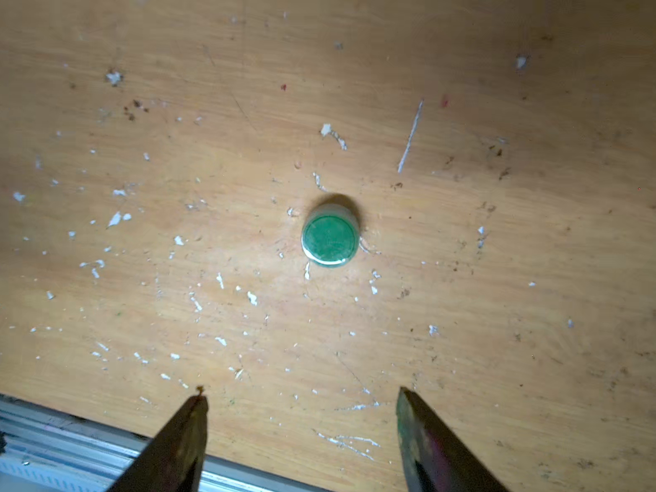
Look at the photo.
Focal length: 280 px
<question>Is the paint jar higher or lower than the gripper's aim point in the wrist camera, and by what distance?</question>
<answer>2.8 cm up in the tool frame.</answer>
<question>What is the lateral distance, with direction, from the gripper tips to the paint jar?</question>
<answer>1.8 cm right, more or less.</answer>
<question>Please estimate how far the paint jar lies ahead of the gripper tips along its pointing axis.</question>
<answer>7.8 cm ahead.</answer>
